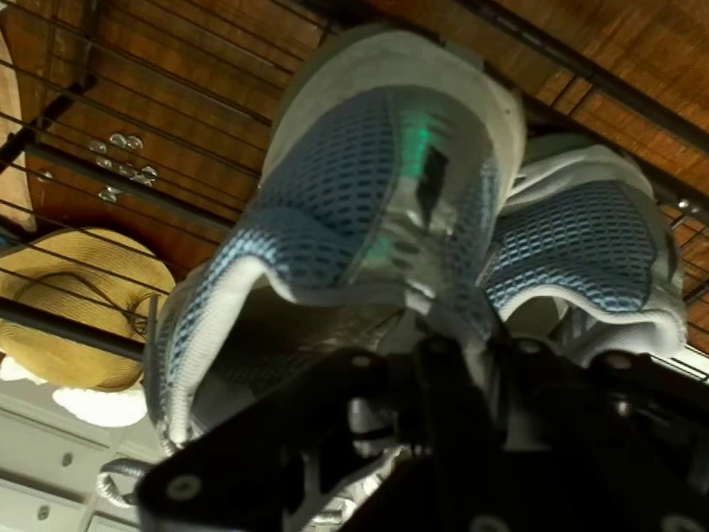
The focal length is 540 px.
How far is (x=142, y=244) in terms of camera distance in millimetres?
740

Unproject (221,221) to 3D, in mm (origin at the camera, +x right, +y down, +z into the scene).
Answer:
(-142, -48, 579)

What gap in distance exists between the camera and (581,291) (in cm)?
20.9

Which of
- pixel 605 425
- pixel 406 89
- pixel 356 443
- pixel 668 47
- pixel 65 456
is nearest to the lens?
pixel 605 425

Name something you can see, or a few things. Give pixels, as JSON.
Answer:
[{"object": "straw hat", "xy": [72, 310]}]

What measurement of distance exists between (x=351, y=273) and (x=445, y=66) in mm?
79

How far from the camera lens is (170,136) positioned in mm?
621

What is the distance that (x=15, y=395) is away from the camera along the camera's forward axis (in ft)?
5.836

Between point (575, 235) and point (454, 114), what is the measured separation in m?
0.095

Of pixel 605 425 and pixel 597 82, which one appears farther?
pixel 597 82

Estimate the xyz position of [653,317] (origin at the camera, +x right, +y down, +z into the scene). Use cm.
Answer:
(11.2, 1.9, 20.4)

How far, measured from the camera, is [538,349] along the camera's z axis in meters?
0.128

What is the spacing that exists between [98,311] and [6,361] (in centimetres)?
27.9

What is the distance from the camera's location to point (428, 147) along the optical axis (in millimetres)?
150

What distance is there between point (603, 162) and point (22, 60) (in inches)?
23.35

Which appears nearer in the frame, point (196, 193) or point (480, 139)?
point (480, 139)

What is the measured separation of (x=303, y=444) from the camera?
0.098 m

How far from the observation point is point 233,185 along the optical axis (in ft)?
2.197
